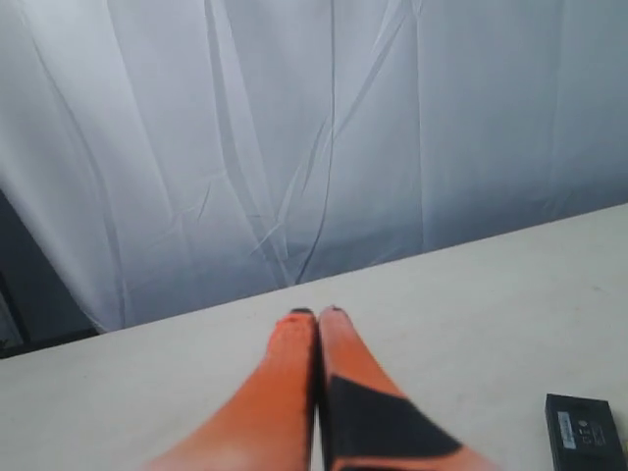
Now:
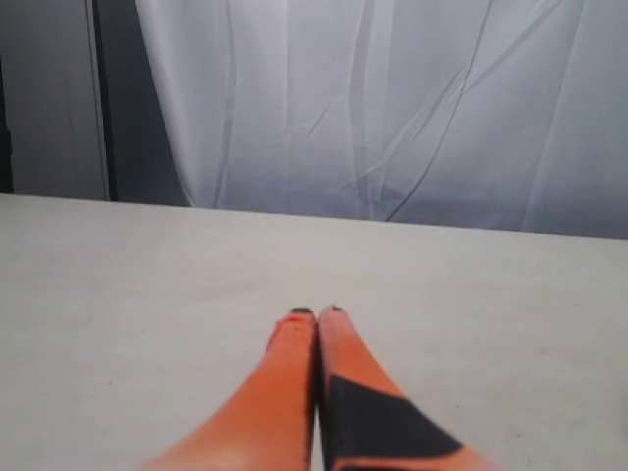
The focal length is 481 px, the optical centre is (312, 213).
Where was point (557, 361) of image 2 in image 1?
[477, 401]
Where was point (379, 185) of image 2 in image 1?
[283, 244]
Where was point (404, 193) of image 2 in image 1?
[310, 244]
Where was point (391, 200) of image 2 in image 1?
[299, 254]
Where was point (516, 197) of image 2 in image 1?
[411, 216]
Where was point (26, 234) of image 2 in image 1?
out of view
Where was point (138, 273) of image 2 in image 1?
[54, 445]
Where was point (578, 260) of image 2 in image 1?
[476, 269]
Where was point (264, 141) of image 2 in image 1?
[155, 238]
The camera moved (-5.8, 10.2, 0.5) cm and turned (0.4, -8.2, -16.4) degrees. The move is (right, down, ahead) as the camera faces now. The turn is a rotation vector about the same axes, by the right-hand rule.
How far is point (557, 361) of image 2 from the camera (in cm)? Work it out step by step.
Same point in image 1: (477, 401)
Lens distortion: small
Corrected for the turn = (477, 401) rotated by (-0.4, 8.2, 16.4) degrees = (492, 466)
Disparity in y = 466 - 361 = 105 px
Pixels from centre = 466 - 213 = 253 px
Depth = (focal length · move down - pixels from centre · move ahead) / disparity = (481 · 10.2 - 253 · 0.5) / 105 = (4906.2 - 126.5) / 105 = 4779.7 / 105 = 45.5 cm
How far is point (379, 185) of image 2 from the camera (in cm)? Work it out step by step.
Same point in image 1: (283, 244)
Lens distortion: small
Corrected for the turn = (283, 244) rotated by (-0.4, 8.2, 16.4) degrees = (343, 248)
Disparity in y = 248 - 185 = 63 px
Pixels from centre = 248 - 213 = 35 px
Depth = (focal length · move down - pixels from centre · move ahead) / disparity = (481 · 10.2 - 35 · 0.5) / 63 = (4906.2 - 17.5) / 63 = 4888.7 / 63 = 77.6 cm
